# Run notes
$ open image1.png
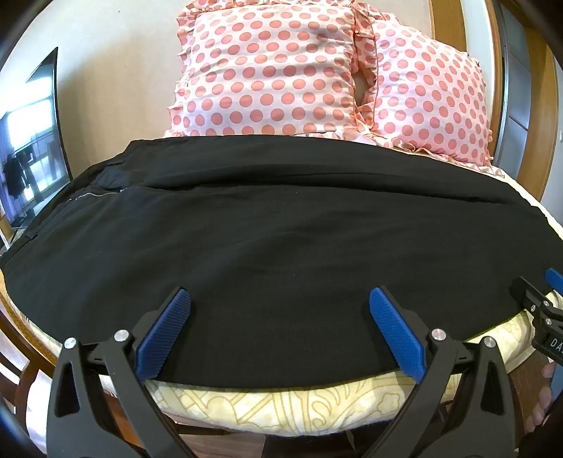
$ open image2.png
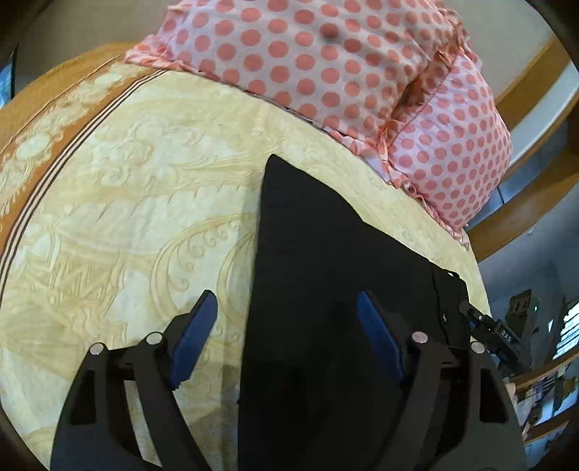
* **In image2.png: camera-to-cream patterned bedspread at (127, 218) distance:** 11.4 cm
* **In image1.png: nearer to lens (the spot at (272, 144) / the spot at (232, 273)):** the spot at (232, 273)
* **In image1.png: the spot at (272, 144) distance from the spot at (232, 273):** 27.3 cm
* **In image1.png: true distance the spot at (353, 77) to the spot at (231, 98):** 33.7 cm
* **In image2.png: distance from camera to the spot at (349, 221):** 21.7 cm
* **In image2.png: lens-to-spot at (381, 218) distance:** 29.1 cm
